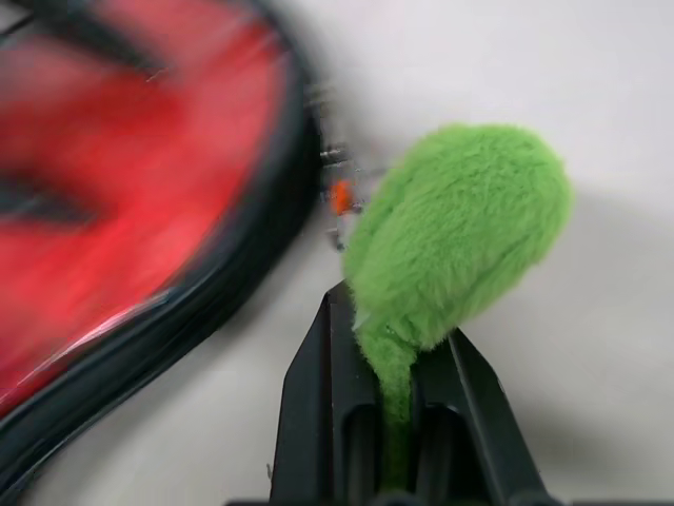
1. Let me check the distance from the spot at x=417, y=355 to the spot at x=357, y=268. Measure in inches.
0.7 inches
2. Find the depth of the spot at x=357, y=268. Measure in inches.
2.8 inches
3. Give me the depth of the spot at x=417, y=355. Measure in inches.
2.5 inches
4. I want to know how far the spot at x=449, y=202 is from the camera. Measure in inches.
2.5 inches
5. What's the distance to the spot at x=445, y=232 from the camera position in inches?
2.4 inches
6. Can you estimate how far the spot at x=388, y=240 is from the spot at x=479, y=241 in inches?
0.5 inches
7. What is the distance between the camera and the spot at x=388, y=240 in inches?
2.6 inches
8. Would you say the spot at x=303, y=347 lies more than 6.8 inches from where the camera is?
no
